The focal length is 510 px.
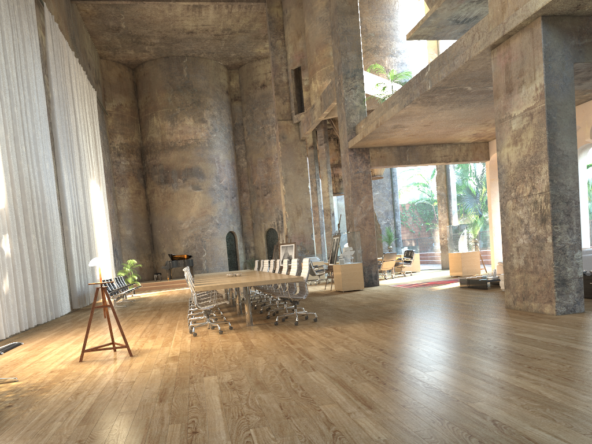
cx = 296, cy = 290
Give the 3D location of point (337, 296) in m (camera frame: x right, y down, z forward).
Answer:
(1.00, 0.14, 12.29)

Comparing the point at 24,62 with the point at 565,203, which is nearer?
the point at 565,203

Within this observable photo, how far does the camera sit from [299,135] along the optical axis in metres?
20.7

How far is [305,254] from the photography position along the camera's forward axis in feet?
69.0

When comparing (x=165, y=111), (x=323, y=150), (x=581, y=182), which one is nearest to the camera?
(x=323, y=150)

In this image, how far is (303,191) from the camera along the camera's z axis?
20.8m

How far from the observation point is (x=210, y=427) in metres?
3.42

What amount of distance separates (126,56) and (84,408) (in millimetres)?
25420

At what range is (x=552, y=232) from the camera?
6661mm

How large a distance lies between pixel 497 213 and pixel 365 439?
44.7 feet

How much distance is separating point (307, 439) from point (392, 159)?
12341 mm

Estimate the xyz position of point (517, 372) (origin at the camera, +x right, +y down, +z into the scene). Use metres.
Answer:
(1.81, 0.66, 4.14)

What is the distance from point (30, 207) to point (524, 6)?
1002 cm

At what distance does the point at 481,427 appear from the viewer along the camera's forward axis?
2999mm

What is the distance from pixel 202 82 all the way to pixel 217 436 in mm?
26135

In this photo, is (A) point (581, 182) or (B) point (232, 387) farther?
(A) point (581, 182)

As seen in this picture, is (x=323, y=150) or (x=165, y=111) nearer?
(x=323, y=150)

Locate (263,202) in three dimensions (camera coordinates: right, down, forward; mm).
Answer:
(-1792, -4831, 27872)

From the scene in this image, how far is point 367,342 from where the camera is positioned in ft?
19.6

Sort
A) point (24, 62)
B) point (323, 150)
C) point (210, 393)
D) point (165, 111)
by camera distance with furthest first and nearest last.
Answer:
point (165, 111) > point (323, 150) > point (24, 62) > point (210, 393)

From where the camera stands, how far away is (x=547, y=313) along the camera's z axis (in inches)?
272

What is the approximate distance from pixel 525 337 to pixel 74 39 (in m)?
20.0

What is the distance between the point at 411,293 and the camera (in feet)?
37.4
